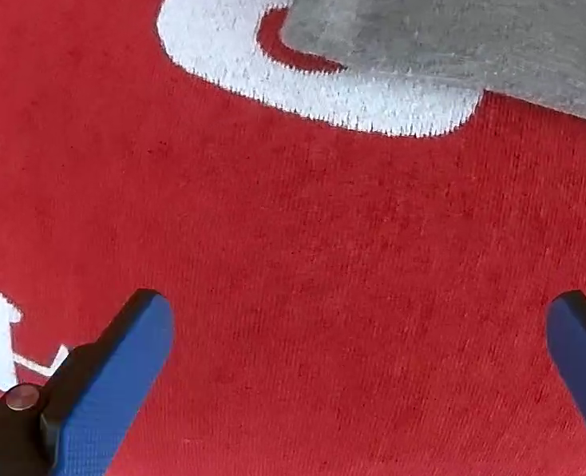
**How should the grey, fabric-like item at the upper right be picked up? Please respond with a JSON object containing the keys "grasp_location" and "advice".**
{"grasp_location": "an exposed edge or corner", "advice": "Pinch the grey material gently and lift it slowly, taking care not to catch the red textile beneath it."}

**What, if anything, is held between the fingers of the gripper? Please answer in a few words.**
Nothing is being held

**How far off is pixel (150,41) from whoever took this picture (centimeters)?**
Looks like 18.7 cm.

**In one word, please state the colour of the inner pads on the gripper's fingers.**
Blue

